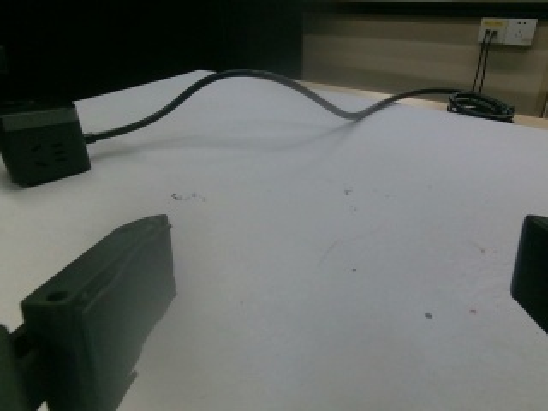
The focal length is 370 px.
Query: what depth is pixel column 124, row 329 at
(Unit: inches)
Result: 2.8in
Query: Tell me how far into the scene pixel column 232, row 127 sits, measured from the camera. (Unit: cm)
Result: 41.8cm
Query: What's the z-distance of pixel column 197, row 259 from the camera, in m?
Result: 0.223m
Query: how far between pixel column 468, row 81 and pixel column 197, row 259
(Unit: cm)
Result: 146.7cm
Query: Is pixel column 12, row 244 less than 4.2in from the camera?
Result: No
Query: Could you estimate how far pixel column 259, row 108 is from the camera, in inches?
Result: 18.5in
